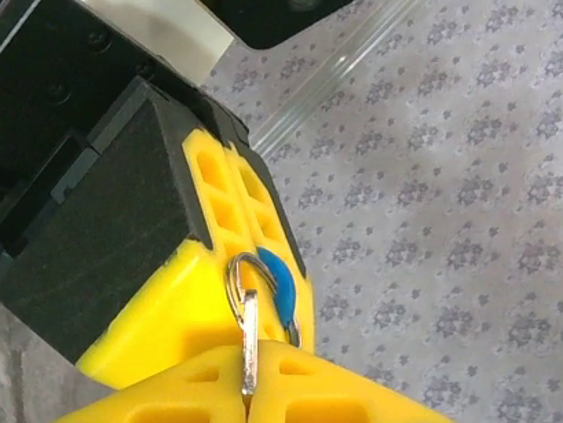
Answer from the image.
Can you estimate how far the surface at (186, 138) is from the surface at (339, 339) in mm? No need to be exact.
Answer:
721 millimeters
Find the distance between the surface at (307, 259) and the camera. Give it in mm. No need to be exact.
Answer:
871 millimeters
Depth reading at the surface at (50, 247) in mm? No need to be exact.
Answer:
114 millimeters
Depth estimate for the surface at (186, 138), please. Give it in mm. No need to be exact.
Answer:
116 millimeters
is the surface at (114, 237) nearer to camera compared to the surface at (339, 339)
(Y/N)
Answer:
Y
